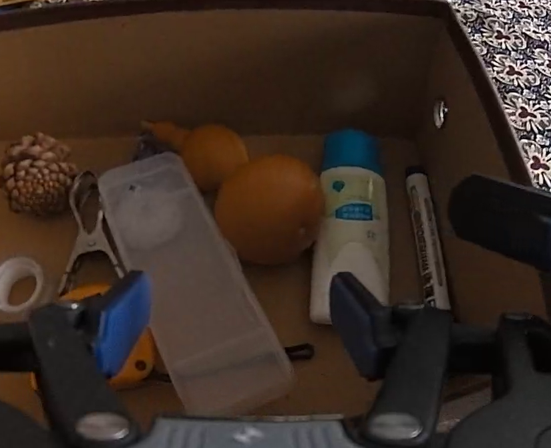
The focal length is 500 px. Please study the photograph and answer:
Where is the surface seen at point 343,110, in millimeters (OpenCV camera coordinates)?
(43, -70, 304)

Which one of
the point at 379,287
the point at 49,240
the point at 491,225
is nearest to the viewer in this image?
the point at 491,225

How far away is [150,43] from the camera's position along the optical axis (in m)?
0.260

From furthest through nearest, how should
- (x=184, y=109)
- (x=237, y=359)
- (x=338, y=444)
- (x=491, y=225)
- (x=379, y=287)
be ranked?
(x=184, y=109), (x=379, y=287), (x=237, y=359), (x=491, y=225), (x=338, y=444)

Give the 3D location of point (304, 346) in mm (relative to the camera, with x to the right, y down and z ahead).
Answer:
(14, 61, 242)

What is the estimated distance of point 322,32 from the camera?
25.8 cm

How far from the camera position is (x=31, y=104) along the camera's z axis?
0.291 metres

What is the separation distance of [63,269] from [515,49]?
0.395 m

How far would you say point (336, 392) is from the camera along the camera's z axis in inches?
9.08

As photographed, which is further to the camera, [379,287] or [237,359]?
[379,287]

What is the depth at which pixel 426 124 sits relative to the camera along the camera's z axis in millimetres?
285

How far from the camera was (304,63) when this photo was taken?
0.275 meters

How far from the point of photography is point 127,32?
0.832 ft

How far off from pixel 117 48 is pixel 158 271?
0.429 feet

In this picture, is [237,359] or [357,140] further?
[357,140]

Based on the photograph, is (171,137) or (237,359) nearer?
(237,359)

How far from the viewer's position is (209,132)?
280mm

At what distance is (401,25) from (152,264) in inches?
7.12

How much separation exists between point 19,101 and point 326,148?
20.1cm

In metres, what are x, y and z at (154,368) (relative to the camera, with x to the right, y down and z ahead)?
(-0.057, 0.070, 0.227)

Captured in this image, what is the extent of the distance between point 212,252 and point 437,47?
164 mm

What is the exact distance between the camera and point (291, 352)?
0.790ft

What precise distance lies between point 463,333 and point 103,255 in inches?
8.48
